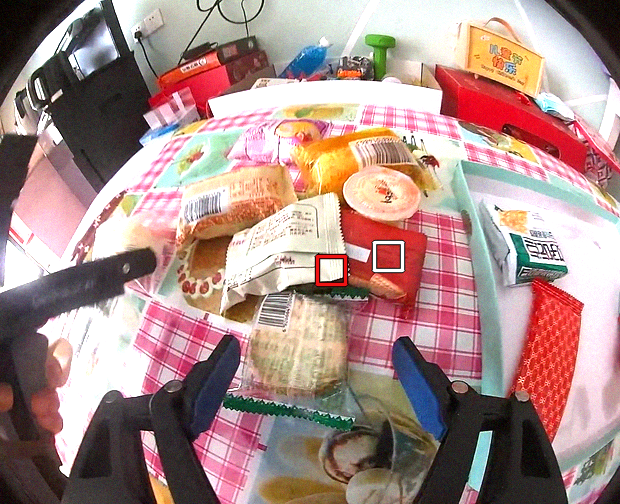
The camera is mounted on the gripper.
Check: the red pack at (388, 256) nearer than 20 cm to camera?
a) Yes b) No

a) Yes

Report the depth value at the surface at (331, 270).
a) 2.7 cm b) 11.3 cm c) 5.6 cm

b) 11.3 cm

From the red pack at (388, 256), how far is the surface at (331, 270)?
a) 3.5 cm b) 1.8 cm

a) 3.5 cm

